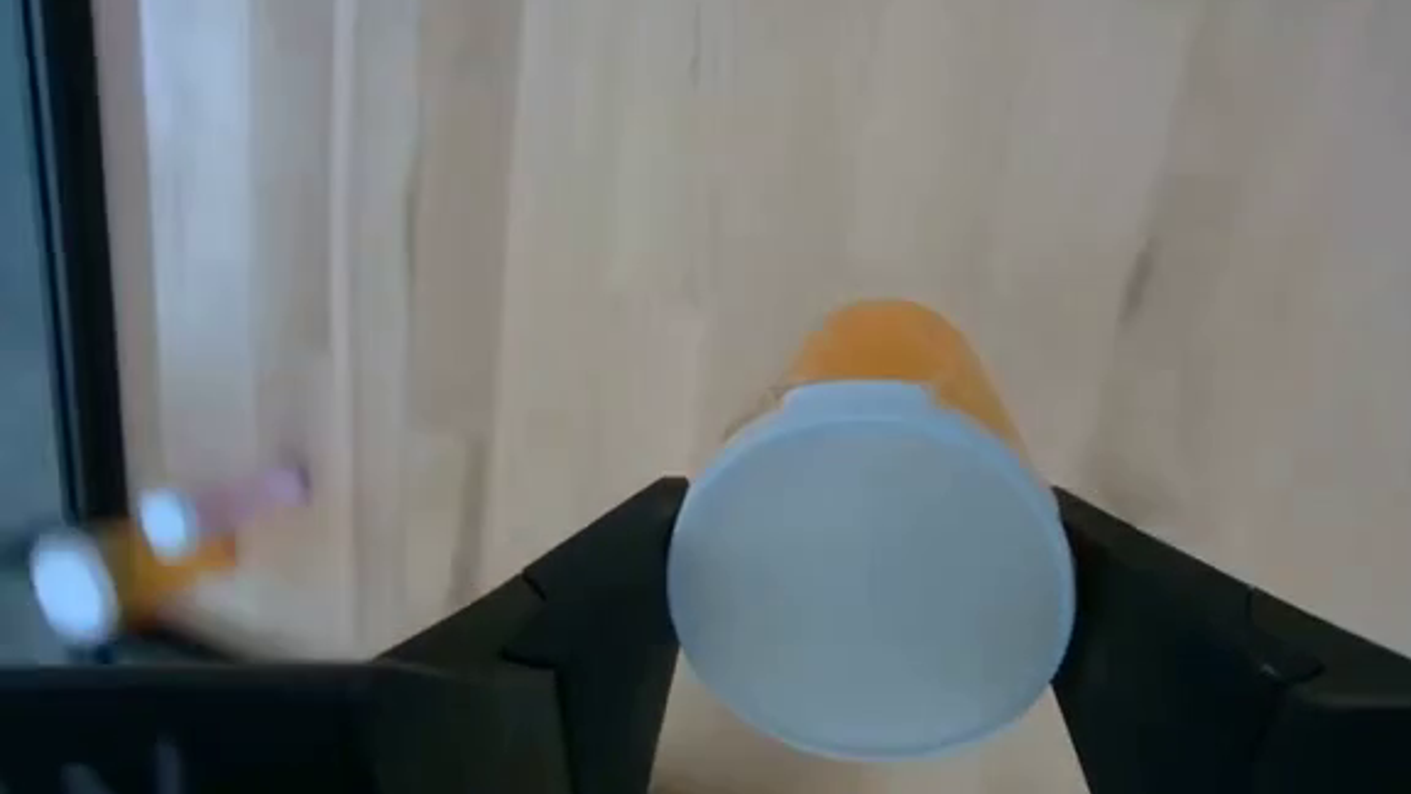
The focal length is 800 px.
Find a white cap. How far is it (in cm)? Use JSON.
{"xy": [873, 596], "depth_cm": 8.6}
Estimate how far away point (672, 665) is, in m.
0.095
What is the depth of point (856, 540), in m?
0.085
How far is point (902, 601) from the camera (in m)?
0.086
